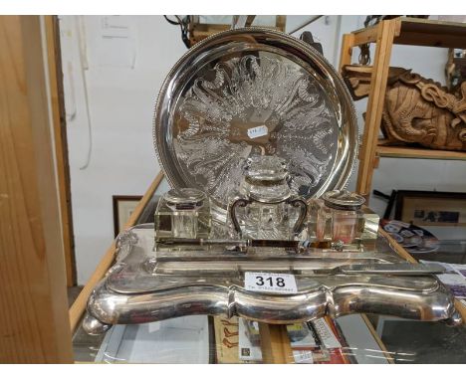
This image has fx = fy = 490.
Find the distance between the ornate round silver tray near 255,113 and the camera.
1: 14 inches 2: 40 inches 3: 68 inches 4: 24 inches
4
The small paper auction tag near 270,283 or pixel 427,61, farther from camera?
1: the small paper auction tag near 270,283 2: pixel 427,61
2
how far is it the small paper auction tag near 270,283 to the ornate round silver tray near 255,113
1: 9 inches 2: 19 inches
1
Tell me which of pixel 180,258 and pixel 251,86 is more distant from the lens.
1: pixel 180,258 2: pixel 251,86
2
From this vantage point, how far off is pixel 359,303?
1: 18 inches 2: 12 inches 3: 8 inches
1
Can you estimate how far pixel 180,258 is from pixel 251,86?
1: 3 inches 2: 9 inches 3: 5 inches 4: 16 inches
2
